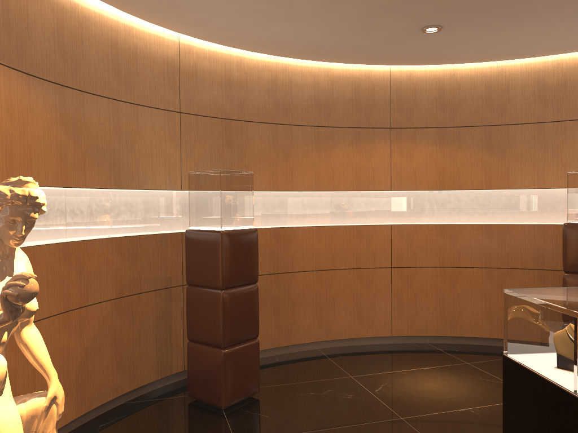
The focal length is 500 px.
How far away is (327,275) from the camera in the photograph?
584 cm

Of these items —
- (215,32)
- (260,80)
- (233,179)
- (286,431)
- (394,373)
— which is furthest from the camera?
(260,80)

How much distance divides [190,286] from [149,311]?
1.67 feet

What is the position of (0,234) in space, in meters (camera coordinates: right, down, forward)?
(-1.10, 0.07, 1.91)

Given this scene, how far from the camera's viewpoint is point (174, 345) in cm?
477

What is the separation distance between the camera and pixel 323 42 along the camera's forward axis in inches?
196

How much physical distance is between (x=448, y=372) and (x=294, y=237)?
2134 mm

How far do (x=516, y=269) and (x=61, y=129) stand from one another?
4950 millimetres

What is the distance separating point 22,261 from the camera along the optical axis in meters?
2.05

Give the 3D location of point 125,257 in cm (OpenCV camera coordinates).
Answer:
(-140, 35, 427)

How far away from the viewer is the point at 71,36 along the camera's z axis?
148 inches

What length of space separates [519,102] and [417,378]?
10.8ft

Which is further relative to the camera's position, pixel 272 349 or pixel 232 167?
pixel 272 349

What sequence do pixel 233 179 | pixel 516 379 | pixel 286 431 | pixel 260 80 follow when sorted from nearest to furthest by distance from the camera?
1. pixel 516 379
2. pixel 286 431
3. pixel 233 179
4. pixel 260 80

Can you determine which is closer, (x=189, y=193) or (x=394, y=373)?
(x=189, y=193)

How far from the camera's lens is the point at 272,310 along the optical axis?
18.2 ft

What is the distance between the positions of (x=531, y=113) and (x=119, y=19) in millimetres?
4453

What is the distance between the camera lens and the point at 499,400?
4.32 m

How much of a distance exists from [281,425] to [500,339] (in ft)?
10.8

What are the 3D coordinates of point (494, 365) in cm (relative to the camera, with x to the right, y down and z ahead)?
(215, 156, 522)

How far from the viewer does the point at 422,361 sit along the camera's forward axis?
5.39 meters

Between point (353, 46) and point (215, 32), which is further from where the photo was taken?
point (353, 46)

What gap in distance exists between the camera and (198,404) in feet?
14.1
